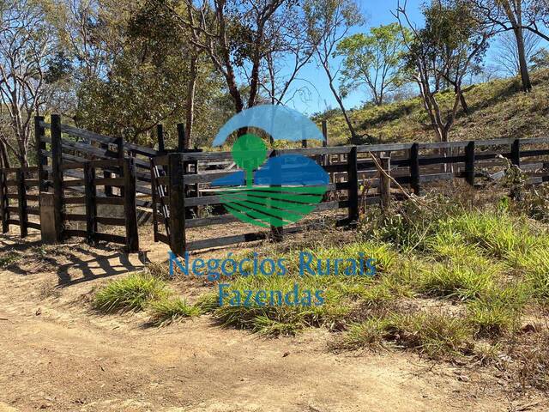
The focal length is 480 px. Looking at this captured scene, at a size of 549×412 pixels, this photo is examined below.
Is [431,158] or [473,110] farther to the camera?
[473,110]

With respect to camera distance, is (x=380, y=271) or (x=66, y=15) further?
(x=66, y=15)

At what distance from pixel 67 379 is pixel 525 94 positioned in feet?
96.5

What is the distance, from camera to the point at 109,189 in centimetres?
1106

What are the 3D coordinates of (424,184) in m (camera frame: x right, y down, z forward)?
(3.22, -0.47, 10.42)

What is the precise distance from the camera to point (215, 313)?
4.67 m

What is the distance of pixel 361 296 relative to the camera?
4.70 meters

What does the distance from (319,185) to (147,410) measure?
559cm

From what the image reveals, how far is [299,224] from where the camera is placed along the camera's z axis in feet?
27.4

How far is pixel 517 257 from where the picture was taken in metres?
5.33

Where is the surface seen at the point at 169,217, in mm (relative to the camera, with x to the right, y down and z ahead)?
(-1527, 168, 7043)

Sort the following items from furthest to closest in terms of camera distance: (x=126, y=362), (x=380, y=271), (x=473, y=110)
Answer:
(x=473, y=110), (x=380, y=271), (x=126, y=362)

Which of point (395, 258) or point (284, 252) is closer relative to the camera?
point (395, 258)

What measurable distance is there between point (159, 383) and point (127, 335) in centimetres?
123

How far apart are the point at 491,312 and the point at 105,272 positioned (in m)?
5.04

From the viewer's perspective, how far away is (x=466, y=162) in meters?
9.52

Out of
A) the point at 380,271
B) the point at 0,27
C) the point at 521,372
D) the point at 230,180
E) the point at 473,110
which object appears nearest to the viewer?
the point at 521,372

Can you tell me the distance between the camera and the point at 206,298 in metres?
4.96

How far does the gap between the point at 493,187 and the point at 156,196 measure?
19.2 feet

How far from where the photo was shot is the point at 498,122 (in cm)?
2450

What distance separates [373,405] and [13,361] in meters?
2.96

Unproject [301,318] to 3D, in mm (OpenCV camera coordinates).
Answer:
(238, 993, 4266)

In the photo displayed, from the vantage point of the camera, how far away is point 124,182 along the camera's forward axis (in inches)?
305
